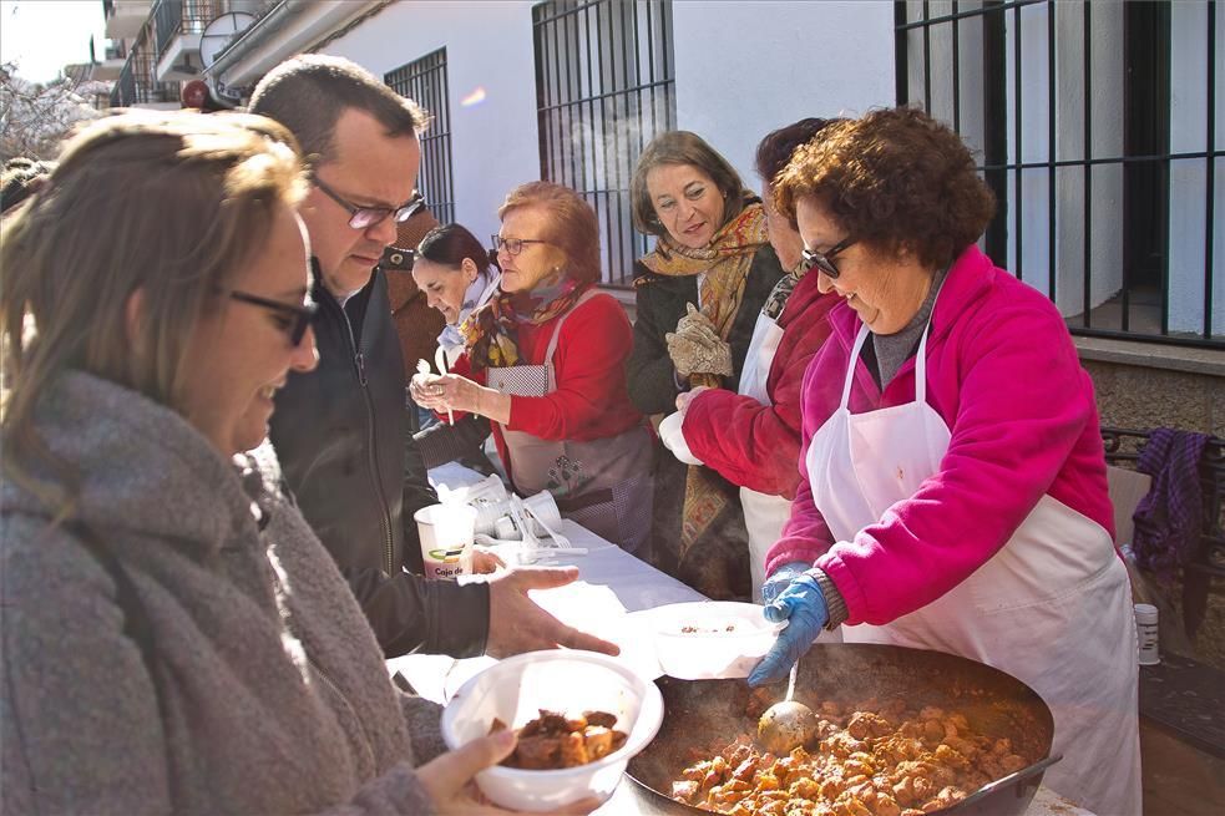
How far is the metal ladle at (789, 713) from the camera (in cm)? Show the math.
Edges: (795, 663), (795, 749)
True size across the line of sight ≈ 15.2 cm
Apparent size = 749 - 663 = 86 px
Focal length ≈ 1090 px
Distance from the camera = focal length × true size / apparent size = 1090 × 15.2 / 86 = 192.7 cm
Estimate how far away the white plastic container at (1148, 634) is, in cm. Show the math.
Edges: (1146, 603), (1149, 666)
True size across the line of sight ≈ 20.0 cm
Apparent size = √((1149 - 1146)² + (666 - 603)²) = 63 px
Distance from the camera = focal length × true size / apparent size = 1090 × 20.0 / 63 = 346.0 cm
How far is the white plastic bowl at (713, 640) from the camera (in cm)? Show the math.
Edges: (652, 638), (778, 632)
True size across the line of sight ≈ 22.5 cm
Apparent size = √((778 - 652)² + (638 - 632)²) = 126 px
Distance from the camera = focal length × true size / apparent size = 1090 × 22.5 / 126 = 194.6 cm
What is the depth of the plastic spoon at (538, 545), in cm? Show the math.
Edges: (475, 543), (587, 549)
True size across the line of sight ≈ 34.4 cm
Apparent size = √((587 - 475)² + (549 - 543)²) = 112 px
Distance from the camera = focal length × true size / apparent size = 1090 × 34.4 / 112 = 334.8 cm
